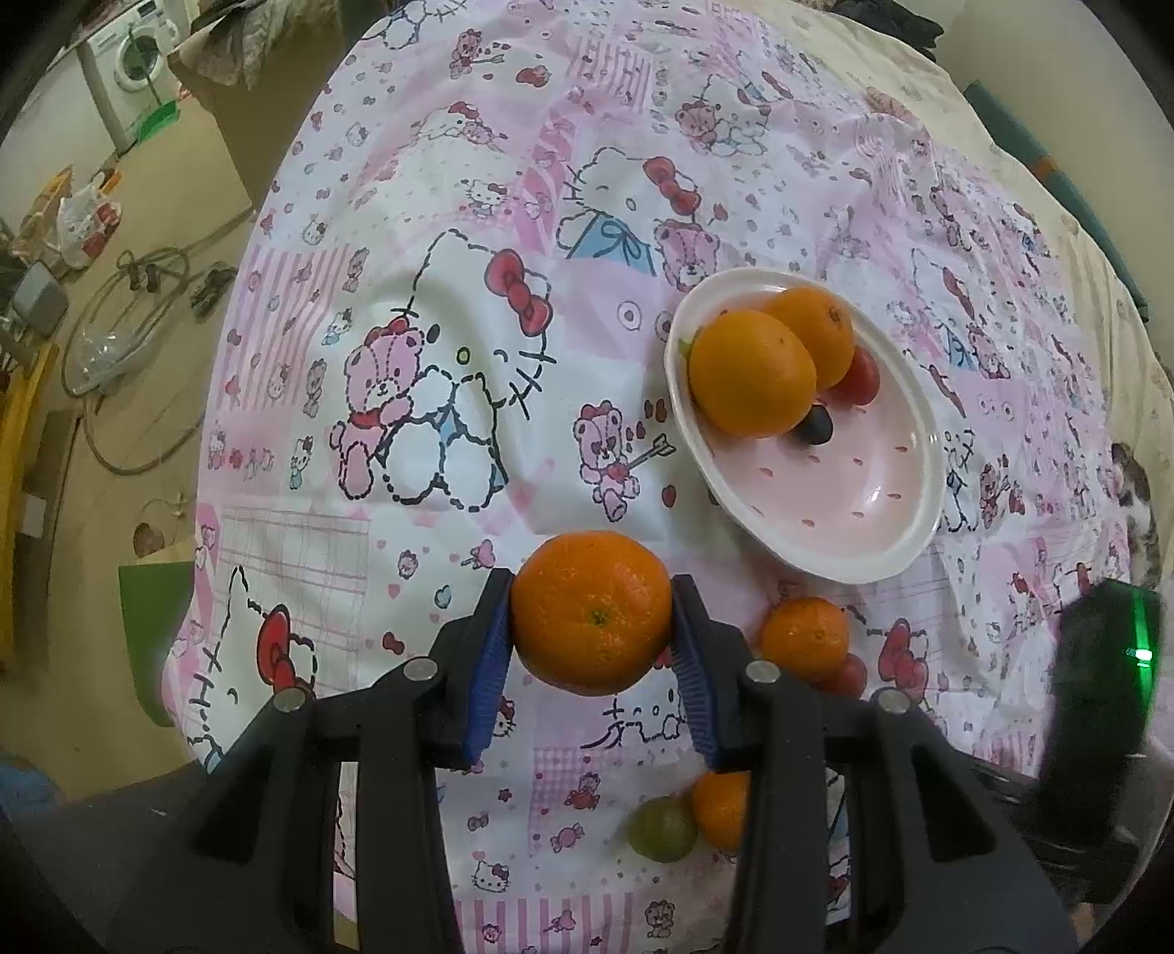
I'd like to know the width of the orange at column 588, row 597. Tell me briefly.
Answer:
The width across the orange at column 588, row 597 works out to 3.7 cm.
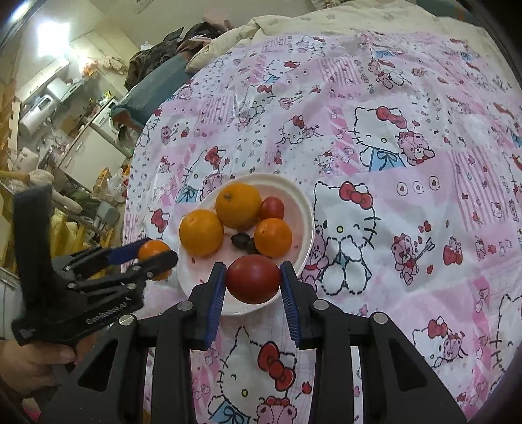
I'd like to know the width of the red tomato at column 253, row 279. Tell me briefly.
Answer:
The width across the red tomato at column 253, row 279 works out to 3.0 cm.
